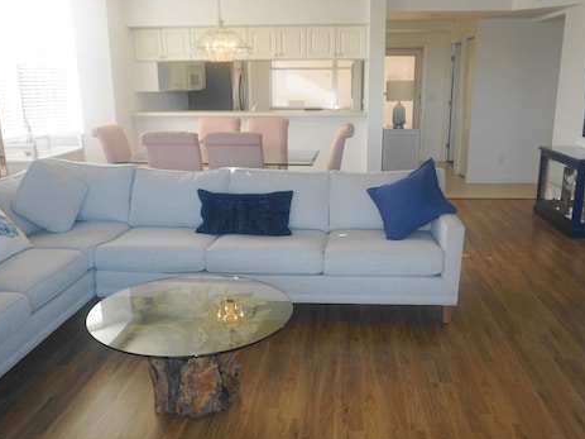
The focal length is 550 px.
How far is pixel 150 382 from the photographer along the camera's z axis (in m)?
2.80

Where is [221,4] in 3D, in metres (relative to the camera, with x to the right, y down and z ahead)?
(-0.88, -2.68, 7.01)

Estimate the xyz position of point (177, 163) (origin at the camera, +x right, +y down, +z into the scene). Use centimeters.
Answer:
(-101, -49, 492)

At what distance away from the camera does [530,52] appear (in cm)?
761

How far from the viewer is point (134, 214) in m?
4.03

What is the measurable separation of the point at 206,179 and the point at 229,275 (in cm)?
91

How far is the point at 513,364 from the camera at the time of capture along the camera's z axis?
2904 millimetres

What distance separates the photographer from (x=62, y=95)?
22.1 ft

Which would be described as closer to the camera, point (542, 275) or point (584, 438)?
point (584, 438)

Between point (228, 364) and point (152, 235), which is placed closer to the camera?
point (228, 364)

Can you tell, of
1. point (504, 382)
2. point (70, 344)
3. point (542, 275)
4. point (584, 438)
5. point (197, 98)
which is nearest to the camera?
point (584, 438)

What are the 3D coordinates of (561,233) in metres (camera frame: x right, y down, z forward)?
(2.67, 0.14, 5.39)

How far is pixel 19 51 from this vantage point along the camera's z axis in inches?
237

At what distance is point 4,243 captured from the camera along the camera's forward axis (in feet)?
10.5

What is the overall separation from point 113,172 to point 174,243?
102 centimetres

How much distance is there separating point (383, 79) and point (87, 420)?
5.35 meters

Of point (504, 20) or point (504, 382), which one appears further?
point (504, 20)

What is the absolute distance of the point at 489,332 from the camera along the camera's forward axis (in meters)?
3.30

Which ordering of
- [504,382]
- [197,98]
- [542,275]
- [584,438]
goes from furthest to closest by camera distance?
1. [197,98]
2. [542,275]
3. [504,382]
4. [584,438]

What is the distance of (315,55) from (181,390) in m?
5.46

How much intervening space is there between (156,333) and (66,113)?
519 cm

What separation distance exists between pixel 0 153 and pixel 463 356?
13.1 feet

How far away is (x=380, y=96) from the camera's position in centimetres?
678
